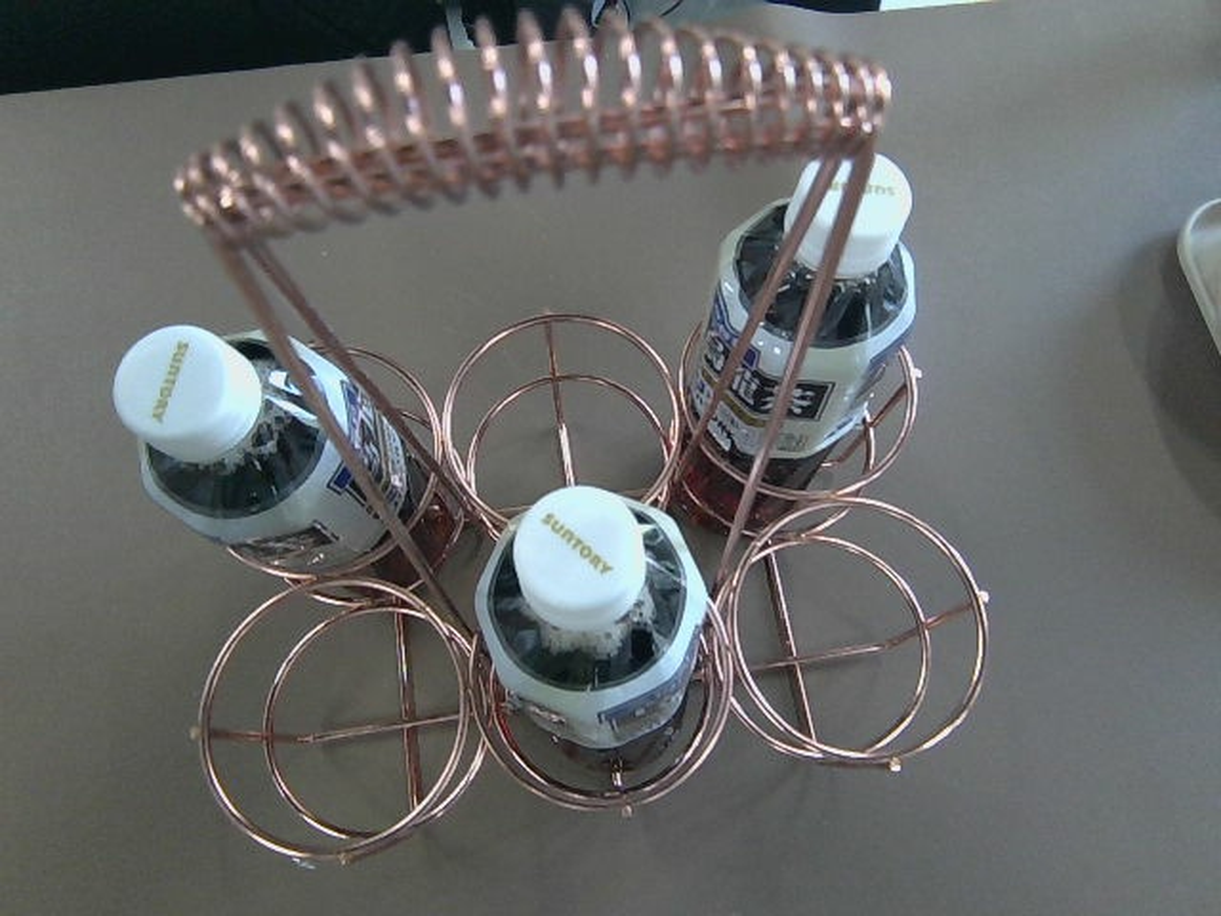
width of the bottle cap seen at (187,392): 4 centimetres
